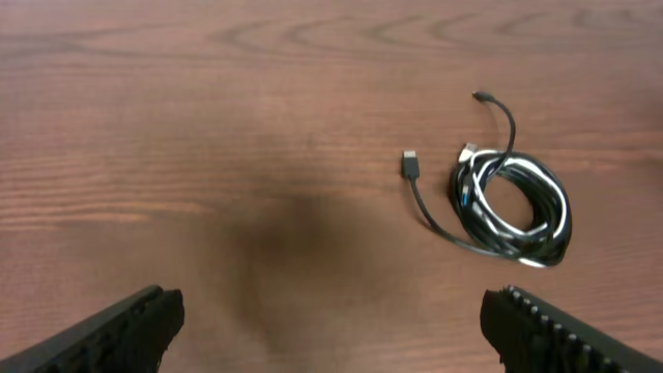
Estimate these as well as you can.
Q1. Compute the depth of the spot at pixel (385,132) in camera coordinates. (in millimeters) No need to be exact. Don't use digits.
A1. three hundred seventy-seven millimetres

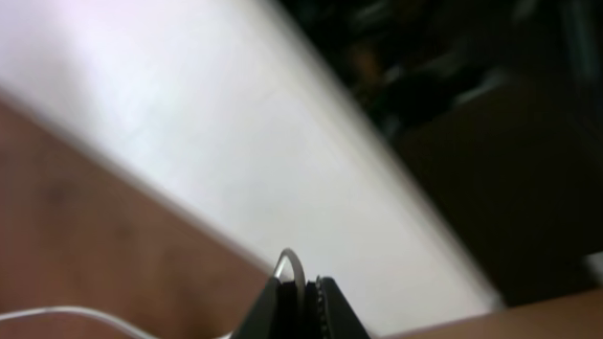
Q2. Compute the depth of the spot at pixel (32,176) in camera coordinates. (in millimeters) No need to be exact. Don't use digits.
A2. four hundred seventy-seven millimetres

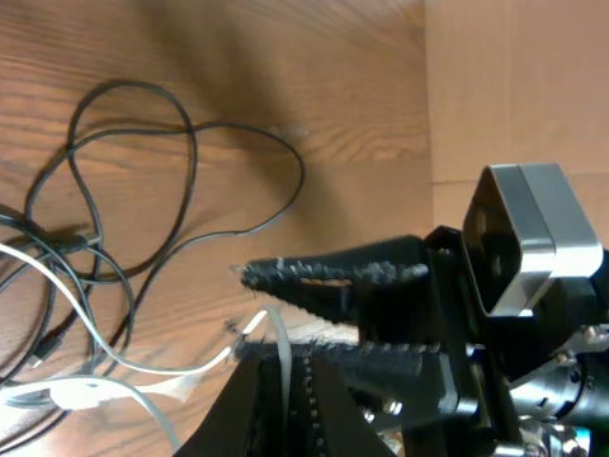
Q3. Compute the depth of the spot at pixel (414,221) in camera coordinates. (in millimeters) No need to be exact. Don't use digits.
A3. eight hundred ninety-eight millimetres

